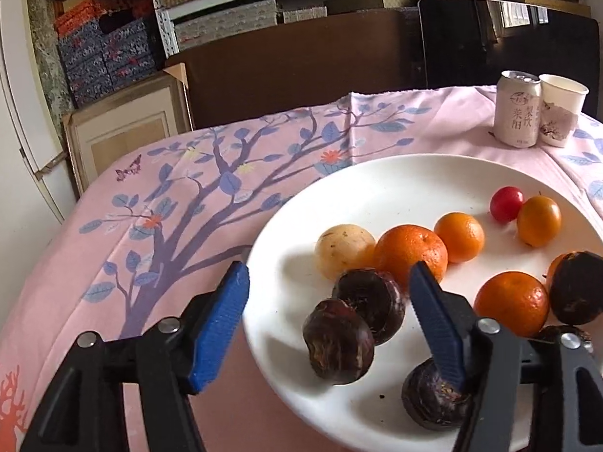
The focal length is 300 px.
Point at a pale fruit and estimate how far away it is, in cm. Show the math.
Location: (345, 252)
Opposite edges: (316, 261), (373, 237)
Span in pixels = sqrt((373 - 316)**2 + (261 - 237)**2) = 62 px
Actual span ~ 4.1 cm
Distance = focal length * actual span / span in pixels = 300 * 4.1 / 62 = 19.8 cm
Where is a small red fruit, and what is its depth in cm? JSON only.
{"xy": [506, 203], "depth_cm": 21.0}
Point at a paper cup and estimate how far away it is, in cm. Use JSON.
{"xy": [561, 110], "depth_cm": 28.2}
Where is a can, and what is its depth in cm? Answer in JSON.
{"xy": [518, 110], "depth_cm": 30.1}
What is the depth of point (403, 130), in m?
0.394
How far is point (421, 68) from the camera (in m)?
0.995
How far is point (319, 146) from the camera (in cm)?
38.4
